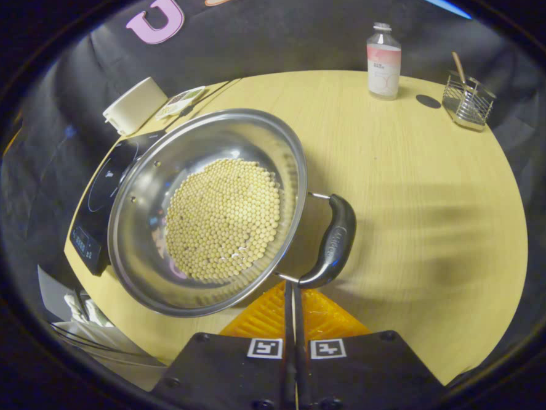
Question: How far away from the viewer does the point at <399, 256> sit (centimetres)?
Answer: 16.8

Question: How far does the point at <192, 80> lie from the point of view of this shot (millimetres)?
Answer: 530

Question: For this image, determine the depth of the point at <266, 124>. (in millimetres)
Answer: 211

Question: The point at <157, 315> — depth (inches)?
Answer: 8.4

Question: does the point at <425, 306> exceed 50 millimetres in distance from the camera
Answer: yes

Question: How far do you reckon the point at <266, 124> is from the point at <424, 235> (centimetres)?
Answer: 23.0

